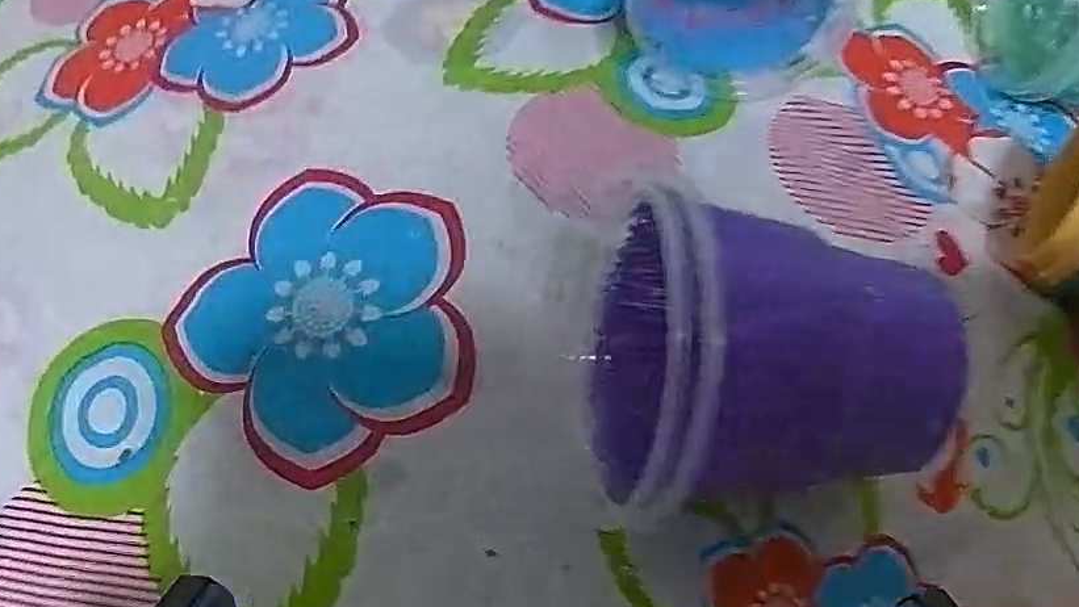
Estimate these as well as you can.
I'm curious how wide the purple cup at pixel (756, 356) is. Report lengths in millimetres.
It measures about 56 mm.

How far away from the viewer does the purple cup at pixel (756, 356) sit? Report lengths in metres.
About 0.143 m from the camera.

